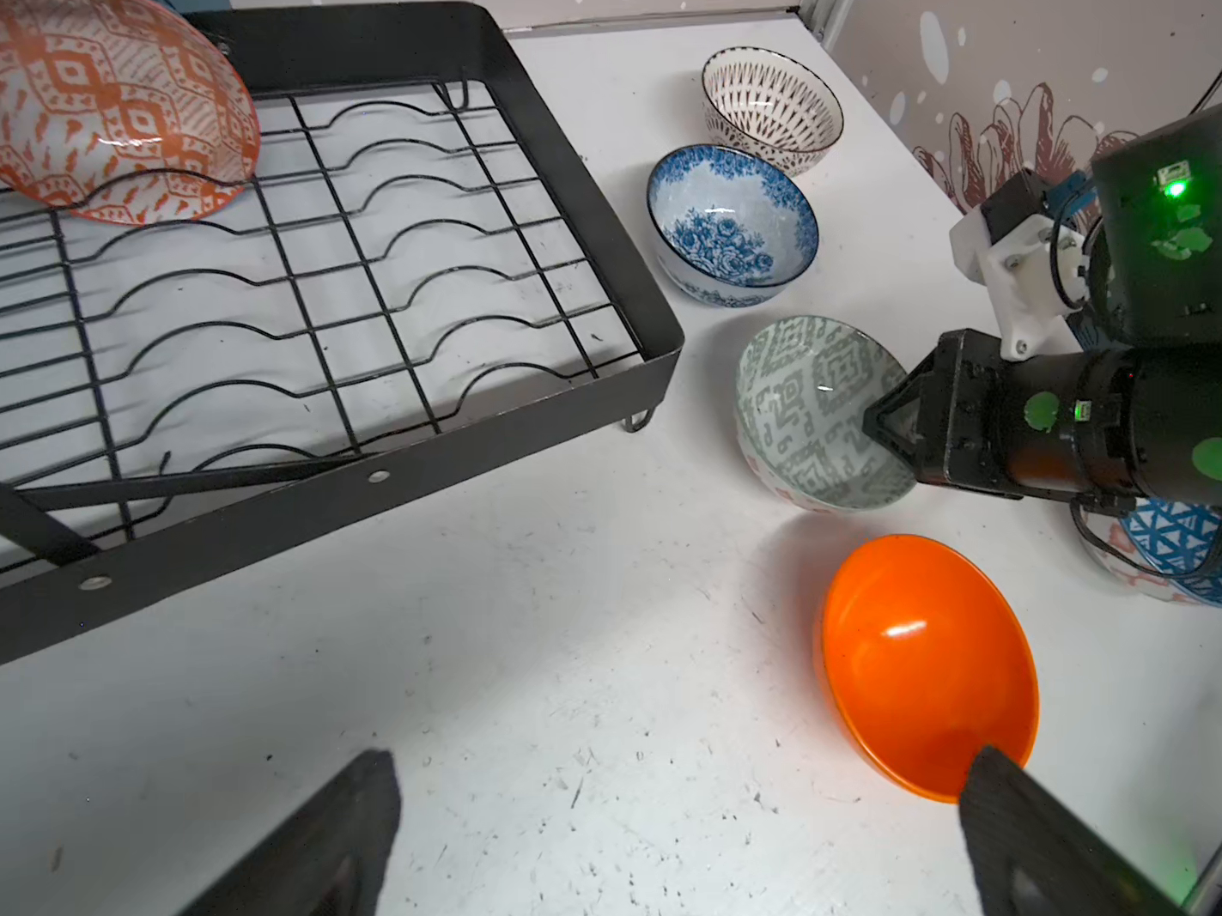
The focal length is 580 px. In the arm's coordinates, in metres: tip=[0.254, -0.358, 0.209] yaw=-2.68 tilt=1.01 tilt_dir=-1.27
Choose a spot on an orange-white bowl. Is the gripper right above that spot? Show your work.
Orange-white bowl: at (86, 91)
Where the gripper would land: (560, 795)
Gap right in the image ≈ -0.278 m
Gap up in the image ≈ 0.298 m
Image right, in the arm's axes = (cos(yaw), sin(yaw)) = (cos(-2.68), sin(-2.68)) = (-0.895, -0.445)
Image up, in the arm's axes = (-sin(yaw), cos(yaw)) = (0.445, -0.895)
Move = gap right · image right + gap up · image up = -0.278 · (-0.895, -0.445) + 0.298 · (0.445, -0.895) = (0.381, -0.143) m
Target = tip + move = (0.254, -0.358) + (0.381, -0.143) = (0.635, -0.501) m
Distance to move = √(0.381² + (-0.143)²) = 0.407 m
Lined up (within 0.02 m)? 0.407 ≥ 0.02, so no
